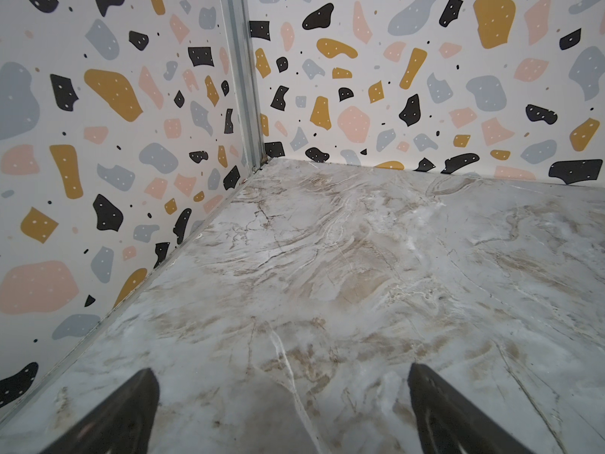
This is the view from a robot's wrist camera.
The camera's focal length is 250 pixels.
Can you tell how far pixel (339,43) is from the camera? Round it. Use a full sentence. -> In this image, the depth of pixel (339,43) is roughly 17 in.
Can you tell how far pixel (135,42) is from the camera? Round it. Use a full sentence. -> In this image, the depth of pixel (135,42) is roughly 12 in.
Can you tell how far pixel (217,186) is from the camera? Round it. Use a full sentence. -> In this image, the depth of pixel (217,186) is roughly 18 in.
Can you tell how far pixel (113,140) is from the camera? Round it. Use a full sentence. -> In this image, the depth of pixel (113,140) is roughly 11 in.
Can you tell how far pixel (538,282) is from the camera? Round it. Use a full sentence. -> In this image, the depth of pixel (538,282) is roughly 10 in.
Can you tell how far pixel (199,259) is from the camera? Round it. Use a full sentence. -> In this image, the depth of pixel (199,259) is roughly 12 in.
